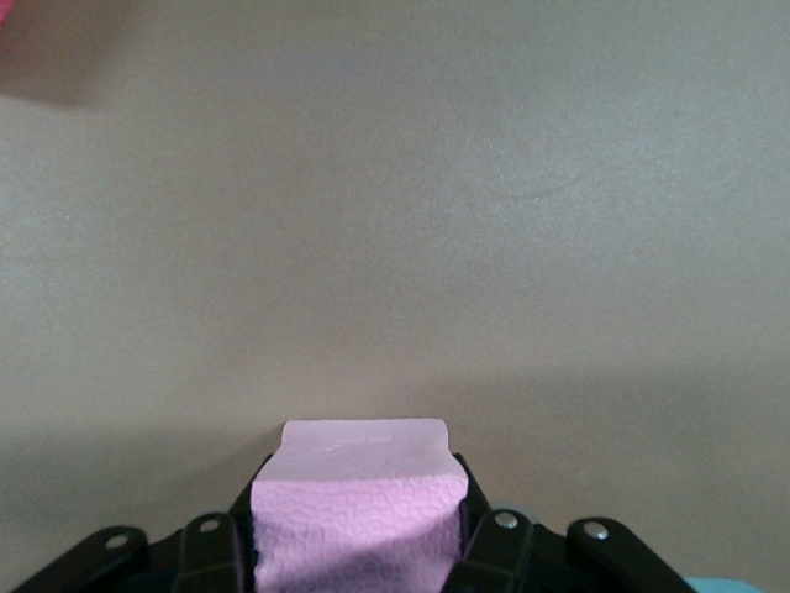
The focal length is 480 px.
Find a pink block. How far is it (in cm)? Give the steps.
Position in the image: (354, 499)
Edges: (252, 505), (458, 505)
Size in the image = 458 − 252 = 206 px
Real size ≈ 5.0 cm
Distance from the camera = focal length × real size / size in the image = 480 × 5.0 / 206 = 11.7 cm
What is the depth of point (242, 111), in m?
0.19
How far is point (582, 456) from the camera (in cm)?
19.1
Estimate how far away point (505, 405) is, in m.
0.19
